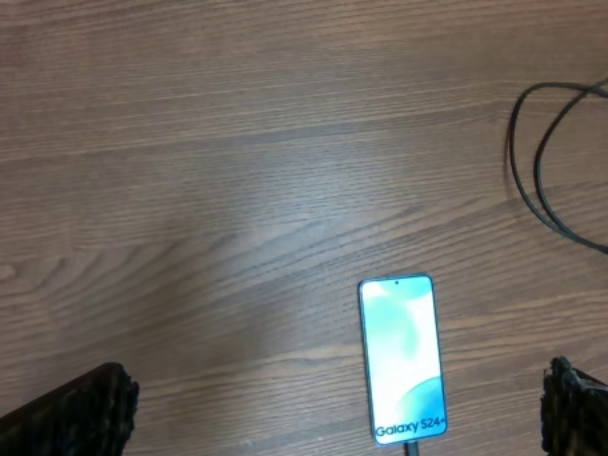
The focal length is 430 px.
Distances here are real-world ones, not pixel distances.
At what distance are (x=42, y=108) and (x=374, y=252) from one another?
32.9 centimetres

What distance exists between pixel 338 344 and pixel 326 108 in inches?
9.17

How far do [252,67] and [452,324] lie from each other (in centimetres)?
32.6

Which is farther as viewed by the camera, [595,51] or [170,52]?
[595,51]

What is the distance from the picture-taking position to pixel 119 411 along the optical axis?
0.309 feet

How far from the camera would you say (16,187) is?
1.299 feet

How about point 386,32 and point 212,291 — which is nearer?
point 212,291

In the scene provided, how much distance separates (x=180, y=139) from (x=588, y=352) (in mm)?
481

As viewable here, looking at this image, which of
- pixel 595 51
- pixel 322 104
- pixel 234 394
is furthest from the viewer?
pixel 595 51

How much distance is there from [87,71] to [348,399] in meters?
0.389

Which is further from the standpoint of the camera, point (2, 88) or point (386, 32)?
point (386, 32)

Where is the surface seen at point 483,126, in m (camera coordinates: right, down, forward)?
(0.195, -0.111, 0.455)

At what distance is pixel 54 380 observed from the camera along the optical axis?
15.12 inches

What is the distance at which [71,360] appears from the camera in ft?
1.269

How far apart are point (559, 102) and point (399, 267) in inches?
10.69

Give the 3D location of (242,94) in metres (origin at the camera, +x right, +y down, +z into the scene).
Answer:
(-0.059, -0.129, 0.427)

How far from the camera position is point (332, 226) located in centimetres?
42.5

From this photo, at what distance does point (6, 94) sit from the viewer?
1.320ft

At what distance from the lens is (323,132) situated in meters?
0.433

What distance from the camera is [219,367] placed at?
40.0cm

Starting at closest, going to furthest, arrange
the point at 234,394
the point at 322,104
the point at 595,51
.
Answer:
the point at 234,394 → the point at 322,104 → the point at 595,51

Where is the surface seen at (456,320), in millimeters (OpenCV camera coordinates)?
(157, 95, 431)

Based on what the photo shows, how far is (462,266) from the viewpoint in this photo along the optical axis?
0.437 m
